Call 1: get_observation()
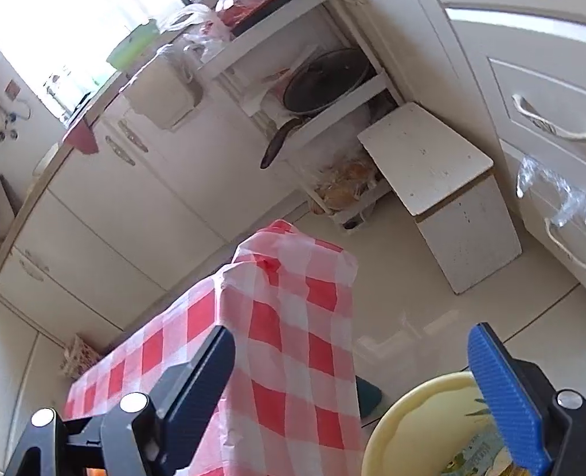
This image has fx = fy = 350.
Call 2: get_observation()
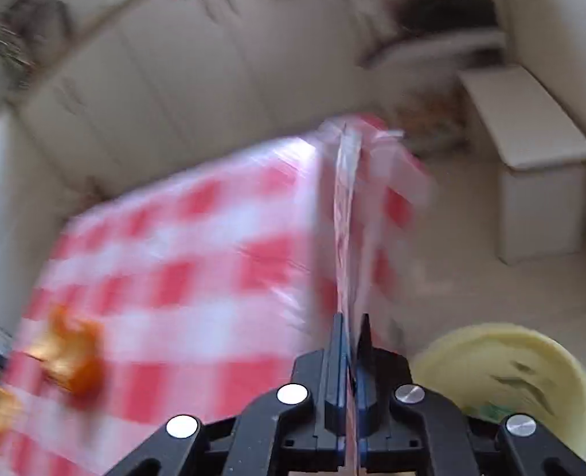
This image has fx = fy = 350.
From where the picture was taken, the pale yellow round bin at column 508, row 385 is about 39 centimetres away.
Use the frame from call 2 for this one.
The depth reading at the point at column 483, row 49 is 71 centimetres.
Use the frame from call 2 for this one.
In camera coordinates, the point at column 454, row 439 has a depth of 6 centimetres.
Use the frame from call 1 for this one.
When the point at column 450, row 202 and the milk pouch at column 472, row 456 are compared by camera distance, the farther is the point at column 450, row 202.
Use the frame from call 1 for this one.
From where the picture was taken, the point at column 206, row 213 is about 124 centimetres away.
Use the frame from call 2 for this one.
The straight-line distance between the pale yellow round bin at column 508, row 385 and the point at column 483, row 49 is 79 centimetres.
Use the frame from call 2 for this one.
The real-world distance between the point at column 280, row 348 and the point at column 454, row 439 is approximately 19 centimetres.
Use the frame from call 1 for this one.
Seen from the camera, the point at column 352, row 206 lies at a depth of 98 centimetres.
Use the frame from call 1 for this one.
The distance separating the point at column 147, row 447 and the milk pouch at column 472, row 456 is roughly 54 centimetres.
